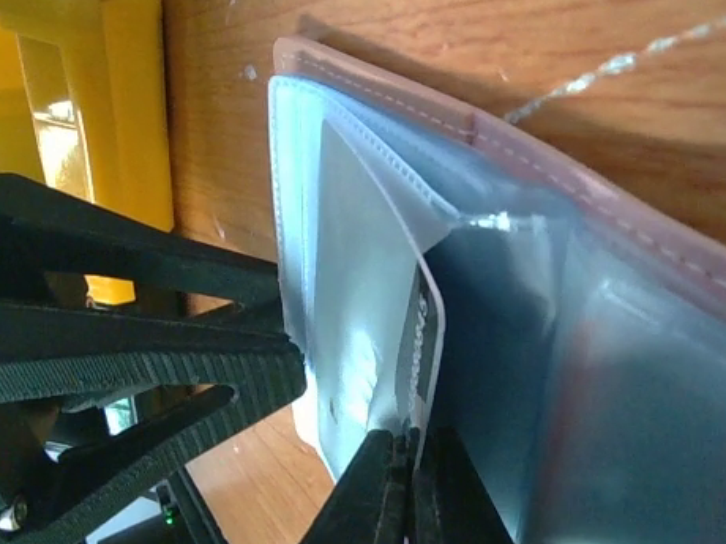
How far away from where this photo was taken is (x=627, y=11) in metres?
0.060

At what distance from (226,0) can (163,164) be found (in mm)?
99

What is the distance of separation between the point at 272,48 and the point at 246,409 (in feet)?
0.263

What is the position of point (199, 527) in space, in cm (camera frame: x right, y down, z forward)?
(-11.7, 18.4, 46.2)

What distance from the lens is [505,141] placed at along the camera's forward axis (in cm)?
7.5

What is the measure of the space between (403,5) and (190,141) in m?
0.144

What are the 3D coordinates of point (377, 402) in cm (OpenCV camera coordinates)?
(0.3, 2.3, 11.1)

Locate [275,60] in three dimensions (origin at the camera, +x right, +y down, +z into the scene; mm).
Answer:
(-19, -46, 134)

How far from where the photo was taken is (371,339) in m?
0.106

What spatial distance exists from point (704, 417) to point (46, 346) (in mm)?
106

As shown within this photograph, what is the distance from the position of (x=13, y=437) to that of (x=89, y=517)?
2.4 cm

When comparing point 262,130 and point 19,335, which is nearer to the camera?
point 19,335

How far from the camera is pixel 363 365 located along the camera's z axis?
0.368 ft

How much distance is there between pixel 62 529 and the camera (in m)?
0.136

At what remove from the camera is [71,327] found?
11.9 centimetres

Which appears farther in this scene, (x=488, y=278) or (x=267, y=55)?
(x=267, y=55)

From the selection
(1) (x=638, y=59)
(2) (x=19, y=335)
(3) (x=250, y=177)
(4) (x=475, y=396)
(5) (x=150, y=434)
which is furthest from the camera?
(3) (x=250, y=177)

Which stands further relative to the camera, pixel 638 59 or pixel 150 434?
pixel 150 434

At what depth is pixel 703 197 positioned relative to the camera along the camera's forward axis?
0.058 meters

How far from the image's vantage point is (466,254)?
0.078 m

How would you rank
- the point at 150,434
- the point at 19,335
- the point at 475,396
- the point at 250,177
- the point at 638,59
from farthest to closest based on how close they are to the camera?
1. the point at 250,177
2. the point at 150,434
3. the point at 19,335
4. the point at 475,396
5. the point at 638,59

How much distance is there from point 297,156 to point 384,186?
1.19 inches

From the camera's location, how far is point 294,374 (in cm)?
13.5
